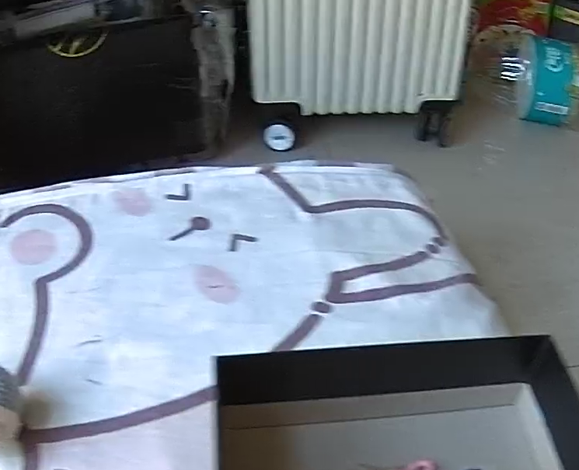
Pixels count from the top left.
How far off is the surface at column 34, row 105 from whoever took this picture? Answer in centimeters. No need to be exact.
77

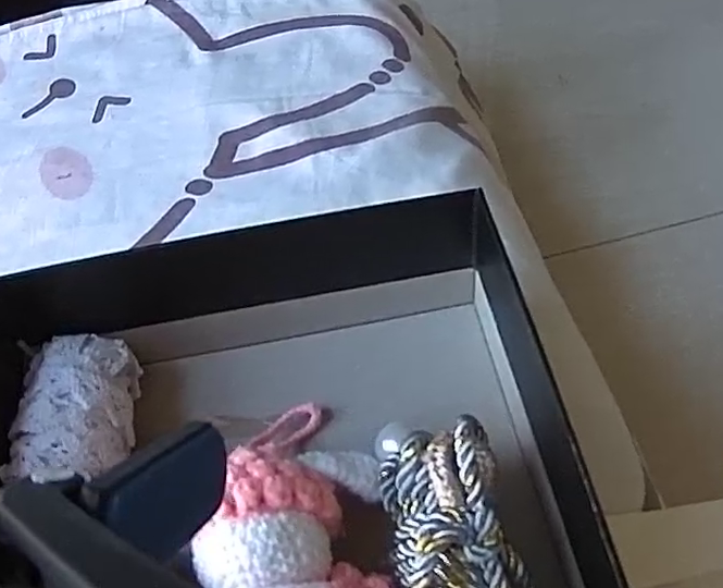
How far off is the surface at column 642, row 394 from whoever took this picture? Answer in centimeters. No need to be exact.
50

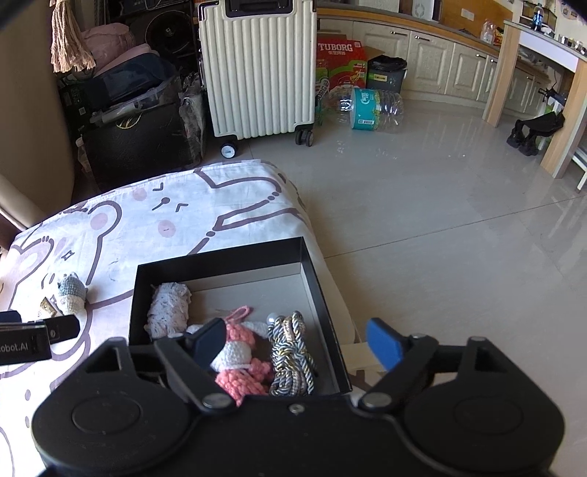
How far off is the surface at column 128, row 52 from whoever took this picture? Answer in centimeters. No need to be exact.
56

